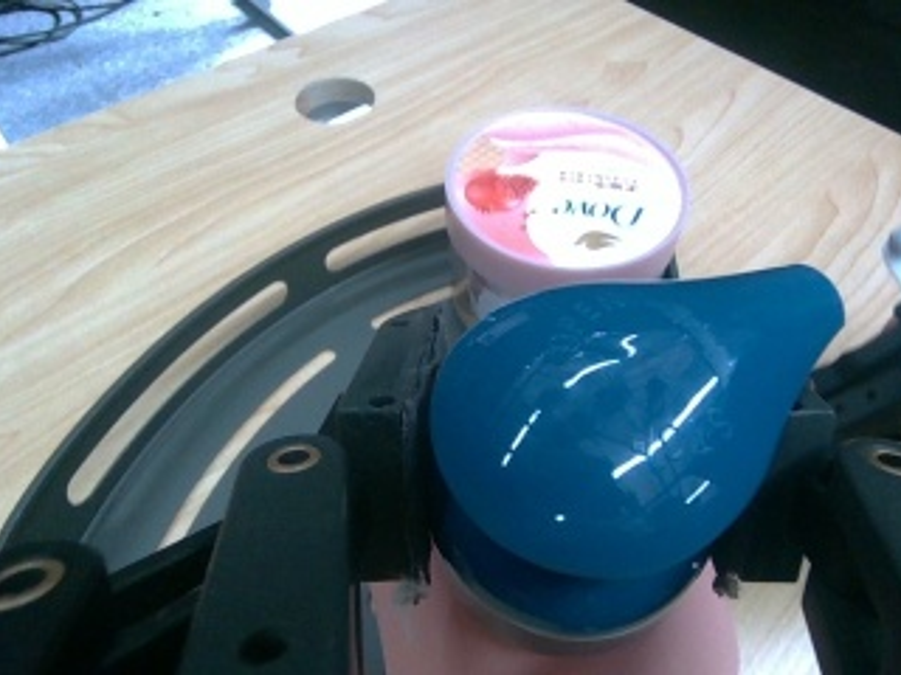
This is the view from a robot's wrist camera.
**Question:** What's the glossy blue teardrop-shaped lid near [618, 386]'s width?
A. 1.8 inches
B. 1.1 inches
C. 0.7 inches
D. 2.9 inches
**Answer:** A. 1.8 inches

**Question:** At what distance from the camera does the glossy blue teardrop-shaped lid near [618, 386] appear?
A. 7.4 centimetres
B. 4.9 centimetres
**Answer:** A. 7.4 centimetres

